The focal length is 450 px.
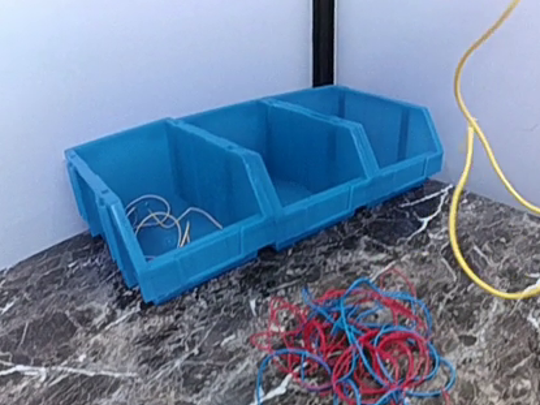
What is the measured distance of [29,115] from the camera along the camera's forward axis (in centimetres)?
50.3

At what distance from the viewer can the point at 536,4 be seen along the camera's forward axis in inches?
19.97

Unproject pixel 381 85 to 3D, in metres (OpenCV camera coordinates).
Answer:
(0.196, -0.211, 0.763)

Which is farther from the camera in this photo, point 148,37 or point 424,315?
point 148,37

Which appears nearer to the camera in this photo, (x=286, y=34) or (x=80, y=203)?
(x=80, y=203)

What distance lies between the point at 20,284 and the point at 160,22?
391mm

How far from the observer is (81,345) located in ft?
1.24

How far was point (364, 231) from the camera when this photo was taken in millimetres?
531

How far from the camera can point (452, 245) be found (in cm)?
48.9

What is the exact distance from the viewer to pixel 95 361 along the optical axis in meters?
0.36

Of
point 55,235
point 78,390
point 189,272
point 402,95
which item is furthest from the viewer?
point 402,95

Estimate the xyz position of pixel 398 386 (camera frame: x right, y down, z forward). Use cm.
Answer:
(9.8, 14.2, 31.5)

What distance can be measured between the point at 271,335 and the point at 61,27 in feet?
1.46

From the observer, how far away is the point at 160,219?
56.8 centimetres

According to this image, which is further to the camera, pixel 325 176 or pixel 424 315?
pixel 325 176

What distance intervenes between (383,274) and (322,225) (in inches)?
3.75

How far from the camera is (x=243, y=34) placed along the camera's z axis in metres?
0.69

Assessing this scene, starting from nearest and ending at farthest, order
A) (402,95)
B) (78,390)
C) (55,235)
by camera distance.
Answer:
(78,390)
(55,235)
(402,95)

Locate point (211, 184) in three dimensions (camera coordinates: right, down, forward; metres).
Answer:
(-0.069, -0.022, 0.526)

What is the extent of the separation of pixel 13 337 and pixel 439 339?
412mm

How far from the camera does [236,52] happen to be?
69.5 cm

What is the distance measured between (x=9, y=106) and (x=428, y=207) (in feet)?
1.83

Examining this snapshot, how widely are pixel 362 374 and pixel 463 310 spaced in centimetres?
13.0
